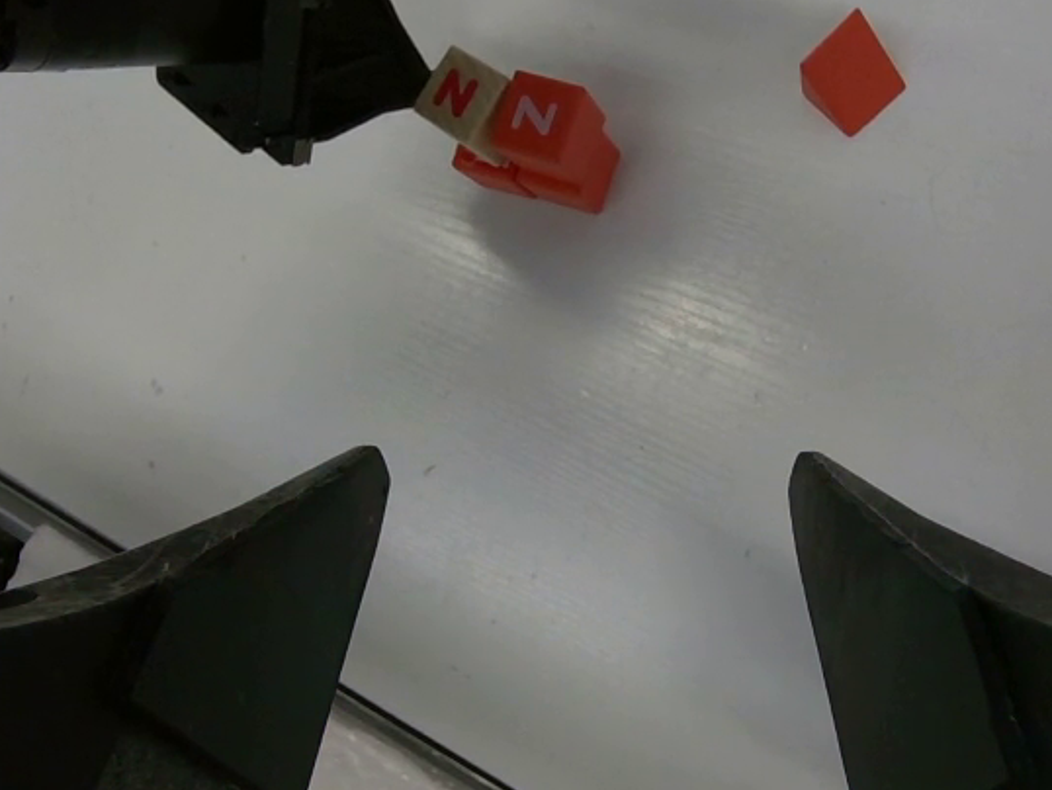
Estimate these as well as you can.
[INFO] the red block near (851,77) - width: 0.036 m
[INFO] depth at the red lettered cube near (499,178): 0.317 m
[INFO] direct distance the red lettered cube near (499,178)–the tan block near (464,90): 0.041 m
